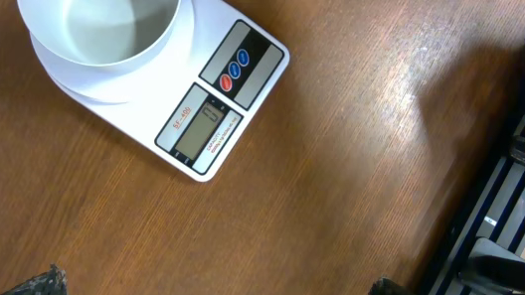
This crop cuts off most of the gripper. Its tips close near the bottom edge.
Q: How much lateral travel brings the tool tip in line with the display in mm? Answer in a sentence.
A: I'd say 17 millimetres left.
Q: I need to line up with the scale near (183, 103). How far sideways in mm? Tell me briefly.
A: Close to 35 millimetres left.
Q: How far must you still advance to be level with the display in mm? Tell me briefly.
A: Estimated 218 millimetres.
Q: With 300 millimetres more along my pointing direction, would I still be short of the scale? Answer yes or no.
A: no
